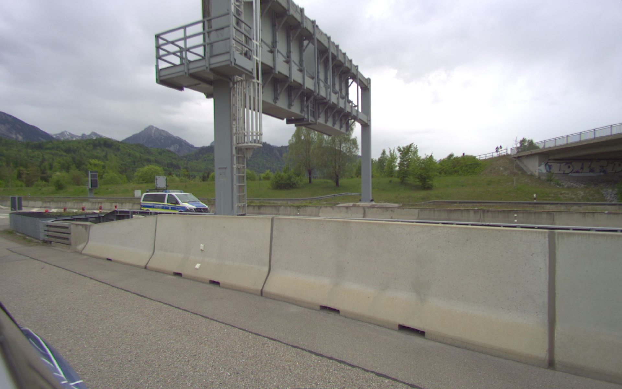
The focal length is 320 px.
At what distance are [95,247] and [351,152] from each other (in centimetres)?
4333

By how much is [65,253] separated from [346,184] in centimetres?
4880

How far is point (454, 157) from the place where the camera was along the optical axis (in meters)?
61.0

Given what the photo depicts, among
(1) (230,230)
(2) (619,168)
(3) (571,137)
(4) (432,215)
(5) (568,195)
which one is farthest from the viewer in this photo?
(2) (619,168)

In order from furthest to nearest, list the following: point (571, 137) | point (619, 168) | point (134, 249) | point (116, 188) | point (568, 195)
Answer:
point (116, 188) → point (619, 168) → point (571, 137) → point (568, 195) → point (134, 249)

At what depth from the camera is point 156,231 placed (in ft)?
23.0

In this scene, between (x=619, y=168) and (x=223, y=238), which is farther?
(x=619, y=168)

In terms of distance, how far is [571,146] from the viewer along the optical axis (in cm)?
4369

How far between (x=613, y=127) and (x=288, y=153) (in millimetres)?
43718

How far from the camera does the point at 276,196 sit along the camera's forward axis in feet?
165

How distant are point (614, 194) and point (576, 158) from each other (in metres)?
14.8

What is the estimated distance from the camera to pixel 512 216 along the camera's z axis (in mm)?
18352

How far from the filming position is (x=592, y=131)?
40.3m

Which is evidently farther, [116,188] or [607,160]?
[116,188]

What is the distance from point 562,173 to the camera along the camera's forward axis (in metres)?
50.6

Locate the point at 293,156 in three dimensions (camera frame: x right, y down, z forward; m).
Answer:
(-2.41, -6.71, 59.75)

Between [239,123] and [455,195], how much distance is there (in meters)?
38.0

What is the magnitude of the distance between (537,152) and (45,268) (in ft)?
203

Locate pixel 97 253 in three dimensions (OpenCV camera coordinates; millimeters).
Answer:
(-5405, 1499, 8364)

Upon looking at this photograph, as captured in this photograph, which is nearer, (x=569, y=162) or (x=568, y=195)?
(x=568, y=195)

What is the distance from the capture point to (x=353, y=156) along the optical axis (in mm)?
49767

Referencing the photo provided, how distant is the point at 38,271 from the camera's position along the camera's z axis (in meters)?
6.89

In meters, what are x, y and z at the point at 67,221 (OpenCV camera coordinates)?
(-8.19, 0.95, 11.08)
